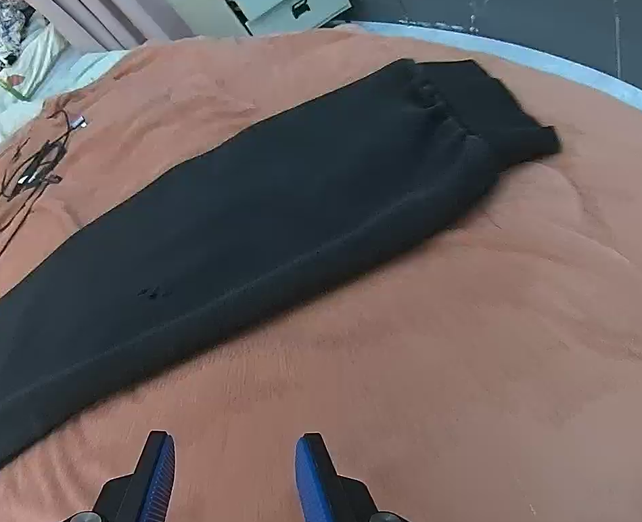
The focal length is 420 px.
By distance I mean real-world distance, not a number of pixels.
distance from the spot at [396, 517] to the spot at [421, 379] is roughly 8.7 centimeters
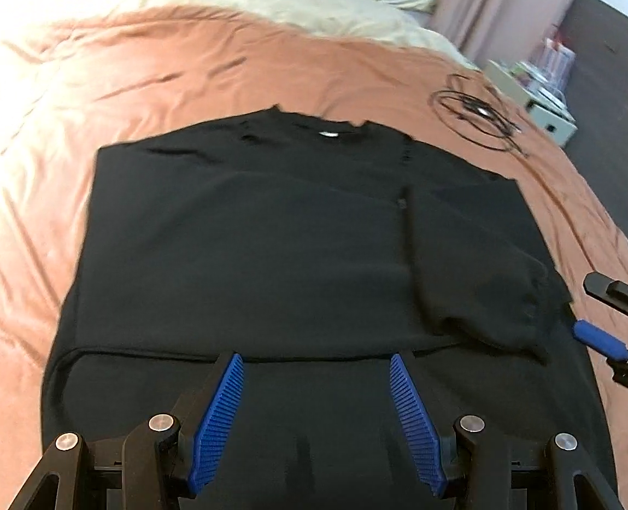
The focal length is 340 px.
distance from the spot at [185, 155] to the spot at [154, 229] is roughly 12.2 centimeters
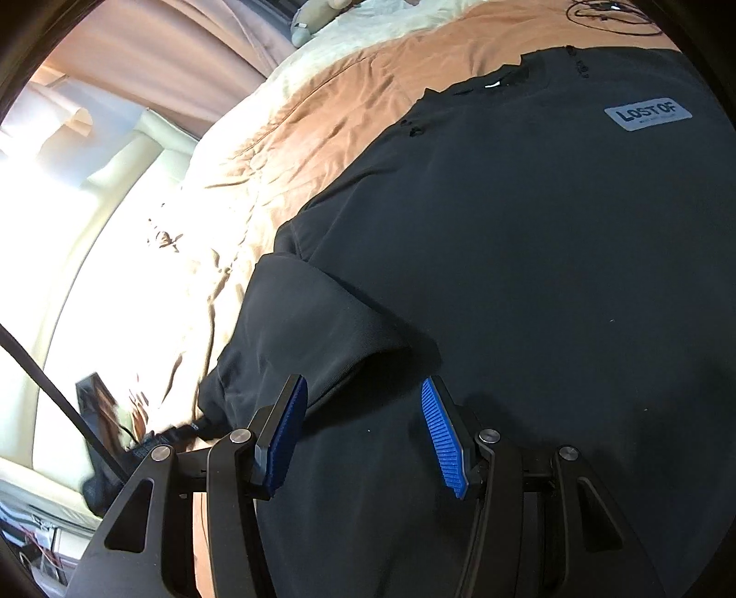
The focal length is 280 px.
distance from the spot at [370, 407] to the spot at [455, 324] is roughly 6.4 centimeters
